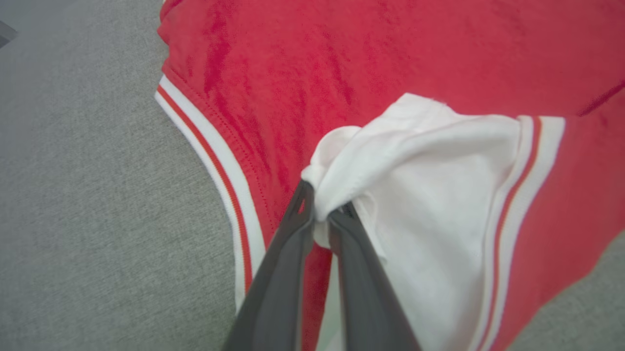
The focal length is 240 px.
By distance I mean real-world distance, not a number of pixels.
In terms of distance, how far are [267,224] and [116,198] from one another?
3.64 inches

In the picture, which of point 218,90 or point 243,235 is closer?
point 243,235

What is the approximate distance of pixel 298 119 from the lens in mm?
127

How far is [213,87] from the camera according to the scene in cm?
13.8

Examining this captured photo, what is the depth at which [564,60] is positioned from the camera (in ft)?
0.38

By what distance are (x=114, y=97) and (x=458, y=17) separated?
0.714 feet

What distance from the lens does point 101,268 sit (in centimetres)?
12.4

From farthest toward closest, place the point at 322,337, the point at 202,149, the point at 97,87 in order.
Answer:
the point at 97,87, the point at 202,149, the point at 322,337

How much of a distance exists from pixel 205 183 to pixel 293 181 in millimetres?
49

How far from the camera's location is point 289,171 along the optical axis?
0.396 ft

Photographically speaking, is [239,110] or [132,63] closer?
[239,110]

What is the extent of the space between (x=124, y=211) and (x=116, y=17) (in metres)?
0.16

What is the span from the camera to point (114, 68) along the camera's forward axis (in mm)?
161

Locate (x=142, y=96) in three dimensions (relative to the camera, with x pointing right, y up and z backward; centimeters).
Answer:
(-10.8, 4.6, -14.9)

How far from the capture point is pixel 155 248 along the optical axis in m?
0.12

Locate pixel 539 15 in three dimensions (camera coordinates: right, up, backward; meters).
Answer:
(0.127, 0.085, -0.124)

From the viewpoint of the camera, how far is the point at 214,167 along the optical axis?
0.13m

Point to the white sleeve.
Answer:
(429, 195)
